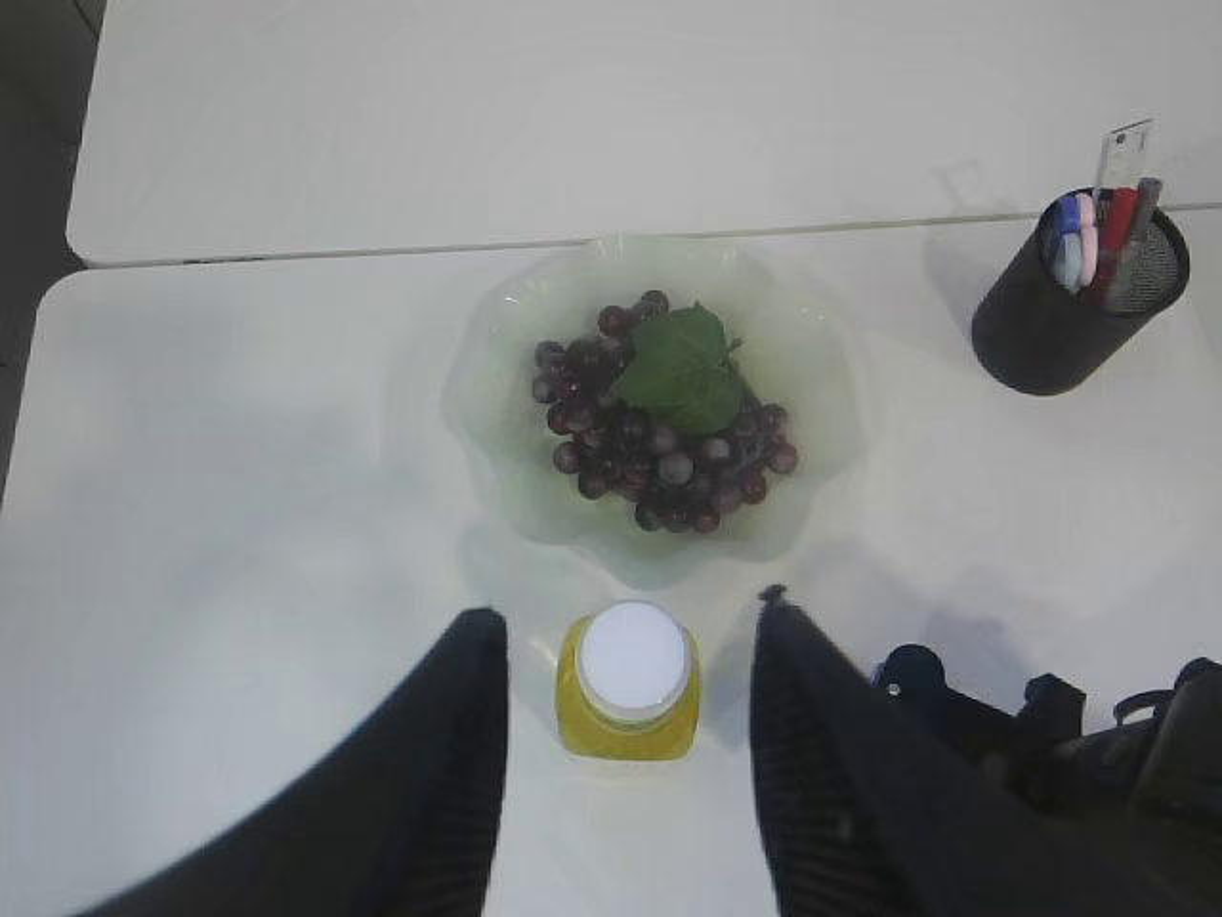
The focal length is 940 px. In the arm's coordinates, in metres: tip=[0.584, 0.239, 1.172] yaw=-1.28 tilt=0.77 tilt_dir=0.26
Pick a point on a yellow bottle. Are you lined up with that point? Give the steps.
Yellow bottle: at (631, 667)
Where the gripper would land, going straight down: (590, 796)
Gap right in the picture ≈ 0.011 m
Gap up in the picture ≈ 0.034 m
Picture right, in the arm's axes = (cos(yaw), sin(yaw)) = (cos(-1.28), sin(-1.28)) = (0.287, -0.958)
Picture up, in the arm's axes = (-sin(yaw), cos(yaw)) = (0.958, 0.287)
Move = gap right × picture right + gap up × picture up = 0.011 × (0.287, -0.958) + 0.034 × (0.958, 0.287) = (0.036, -0.001) m
Goal = tip + move = (0.584, 0.239) + (0.036, -0.001) = (0.620, 0.238) m
Length of the move = √(0.036² + (-0.001)²) = 0.036 m
Lined up (within 0.02 m)? 0.036 ≥ 0.02, so no
